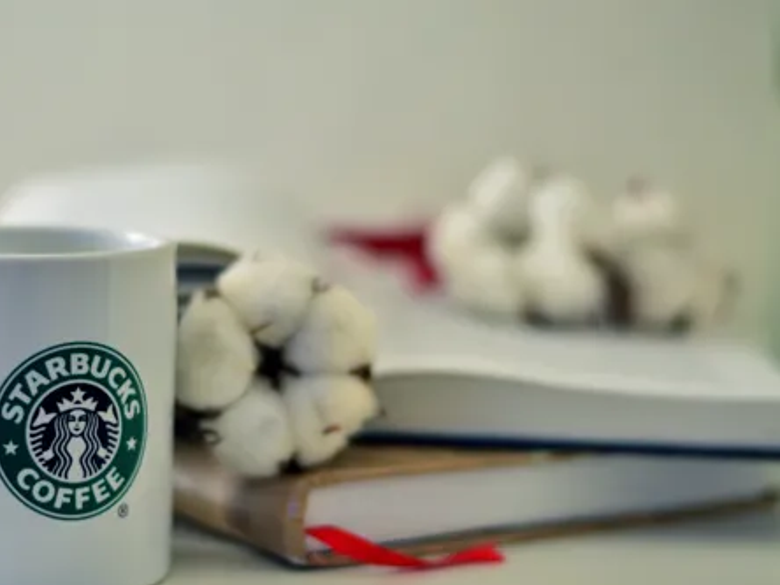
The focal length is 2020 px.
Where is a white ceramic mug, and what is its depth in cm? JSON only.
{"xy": [7, 413], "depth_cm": 56.5}
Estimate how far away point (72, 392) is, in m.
0.568
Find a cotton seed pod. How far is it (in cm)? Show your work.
Location: (274, 378)
Edges: (252, 476), (294, 266)
Span in the image = √((294 − 252)² + (476 − 266)²) = 214 px
Physical span ≈ 6.6 cm
Depth = focal length × physical span ÷ span in the image = 2020 × 6.6 ÷ 214 = 62.3 cm
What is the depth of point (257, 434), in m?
0.608
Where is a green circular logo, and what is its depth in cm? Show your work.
Location: (69, 429)
Edges: (50, 515), (90, 343)
Span in the image = √((90 − 50)² + (515 − 343)²) = 177 px
Physical span ≈ 5.0 cm
Depth = focal length × physical span ÷ span in the image = 2020 × 5.0 ÷ 177 = 57.1 cm
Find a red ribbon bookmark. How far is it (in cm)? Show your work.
Location: (397, 557)
Edges: (308, 534), (501, 561)
Span in the image = √((501 − 308)² + (561 − 534)²) = 195 px
Physical span ≈ 6.0 cm
Depth = focal length × physical span ÷ span in the image = 2020 × 6.0 ÷ 195 = 62.2 cm
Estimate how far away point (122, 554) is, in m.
0.586
